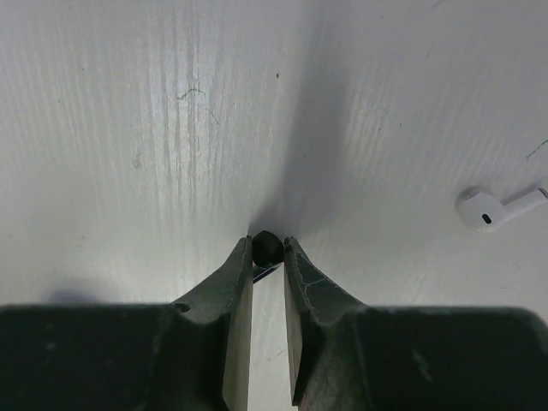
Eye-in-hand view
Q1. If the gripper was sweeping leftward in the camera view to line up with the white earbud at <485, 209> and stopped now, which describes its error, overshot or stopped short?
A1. overshot

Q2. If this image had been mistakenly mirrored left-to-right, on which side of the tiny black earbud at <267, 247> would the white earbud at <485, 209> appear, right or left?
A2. left

